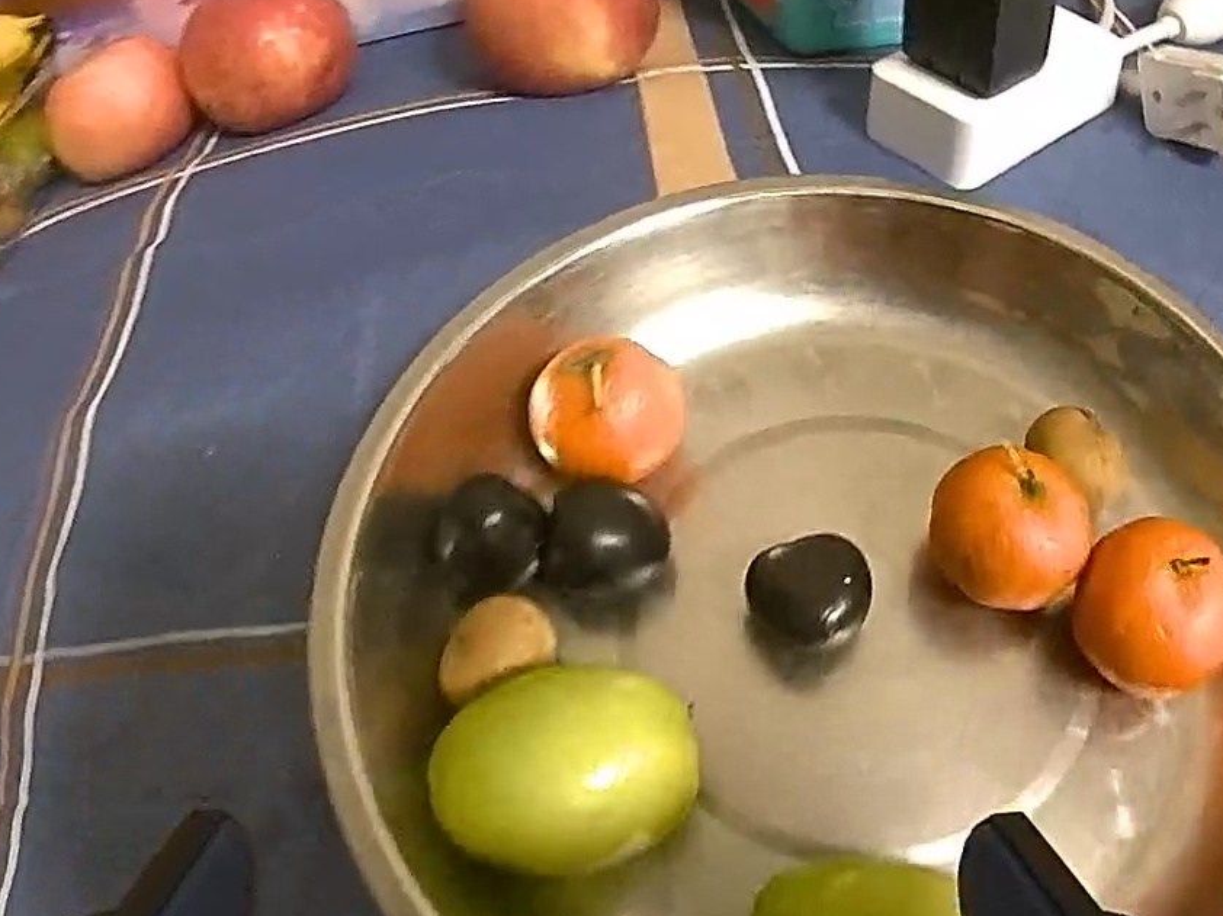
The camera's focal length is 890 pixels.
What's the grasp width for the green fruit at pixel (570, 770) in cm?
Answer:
4.9 centimetres.
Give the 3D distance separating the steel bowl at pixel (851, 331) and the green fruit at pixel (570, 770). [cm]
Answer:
14.6 centimetres.
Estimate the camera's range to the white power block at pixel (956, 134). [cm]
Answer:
24.6 centimetres.
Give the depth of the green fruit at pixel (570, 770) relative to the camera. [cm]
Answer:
15.1 centimetres.
